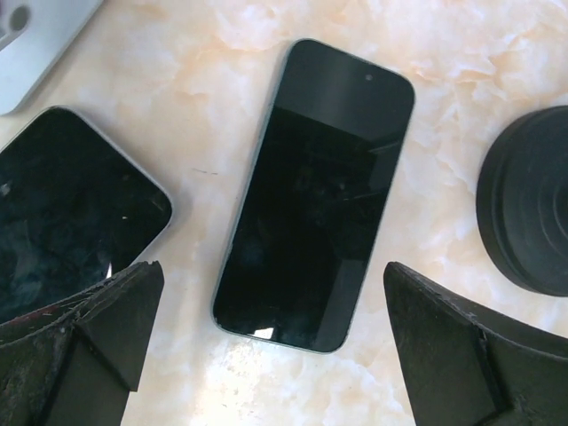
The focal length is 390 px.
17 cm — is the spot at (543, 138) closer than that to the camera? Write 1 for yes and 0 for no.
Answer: 0
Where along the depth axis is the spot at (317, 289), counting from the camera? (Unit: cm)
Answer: 19.3 cm or so.
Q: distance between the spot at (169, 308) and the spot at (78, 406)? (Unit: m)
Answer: I get 0.094 m.
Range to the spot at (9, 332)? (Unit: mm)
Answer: Roughly 78 mm.
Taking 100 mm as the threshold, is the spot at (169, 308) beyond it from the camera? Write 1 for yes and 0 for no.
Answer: 1
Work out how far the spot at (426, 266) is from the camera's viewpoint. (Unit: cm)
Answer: The depth is 21.5 cm.
